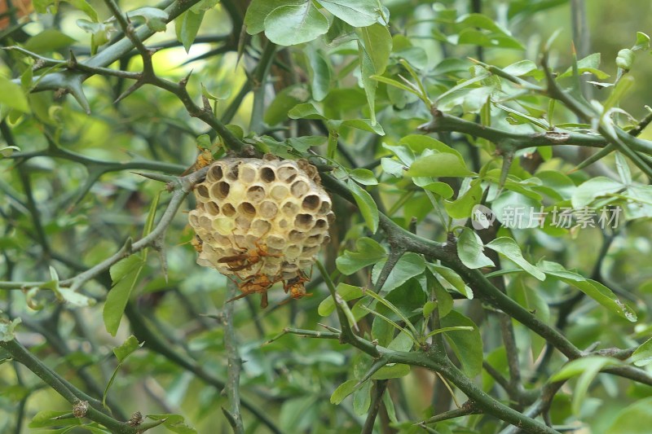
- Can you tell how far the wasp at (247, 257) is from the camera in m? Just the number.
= 0.383
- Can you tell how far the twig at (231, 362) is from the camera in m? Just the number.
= 0.447
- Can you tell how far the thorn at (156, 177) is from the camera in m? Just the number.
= 0.365
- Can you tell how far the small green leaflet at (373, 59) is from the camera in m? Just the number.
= 0.384
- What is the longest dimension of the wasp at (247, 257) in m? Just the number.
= 0.022
